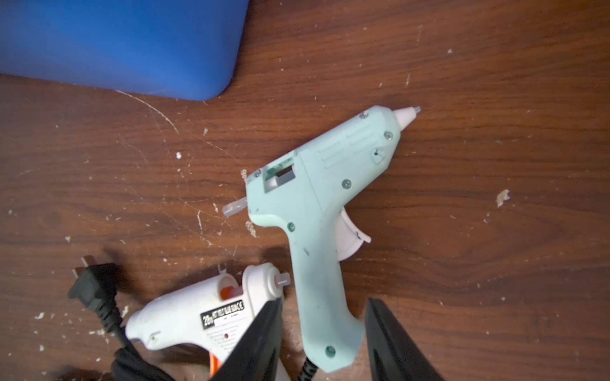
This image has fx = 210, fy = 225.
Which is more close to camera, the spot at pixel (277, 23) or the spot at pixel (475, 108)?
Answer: The spot at pixel (475, 108)
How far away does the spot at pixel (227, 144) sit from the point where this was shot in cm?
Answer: 15.9 cm
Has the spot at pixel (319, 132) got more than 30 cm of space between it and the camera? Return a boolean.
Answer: False
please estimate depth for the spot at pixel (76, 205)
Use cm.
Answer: 18.1 cm
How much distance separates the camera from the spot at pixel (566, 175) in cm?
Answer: 12.2 cm
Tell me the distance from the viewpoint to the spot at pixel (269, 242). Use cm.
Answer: 14.6 cm
